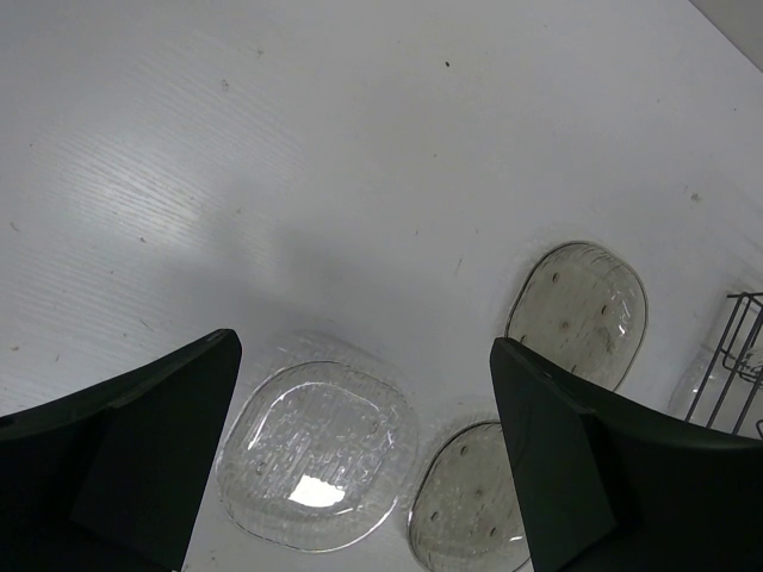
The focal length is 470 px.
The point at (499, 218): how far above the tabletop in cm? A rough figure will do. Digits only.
0
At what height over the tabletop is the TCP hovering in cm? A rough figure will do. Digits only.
20
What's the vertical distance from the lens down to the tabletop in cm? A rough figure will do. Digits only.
34
